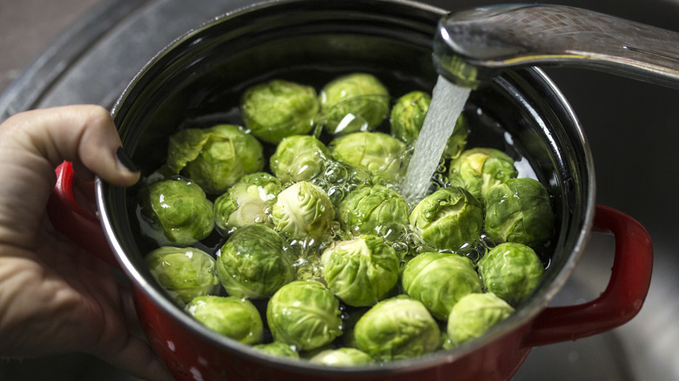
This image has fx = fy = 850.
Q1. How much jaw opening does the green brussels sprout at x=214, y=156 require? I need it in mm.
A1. 33 mm

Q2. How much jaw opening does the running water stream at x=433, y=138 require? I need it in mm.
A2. 13 mm

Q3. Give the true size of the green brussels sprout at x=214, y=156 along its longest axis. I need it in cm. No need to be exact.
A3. 5 cm

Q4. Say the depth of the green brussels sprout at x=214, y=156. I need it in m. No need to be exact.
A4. 0.41 m

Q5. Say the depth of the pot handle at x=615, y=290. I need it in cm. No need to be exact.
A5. 36 cm

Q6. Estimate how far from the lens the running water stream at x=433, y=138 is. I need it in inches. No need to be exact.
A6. 16 in

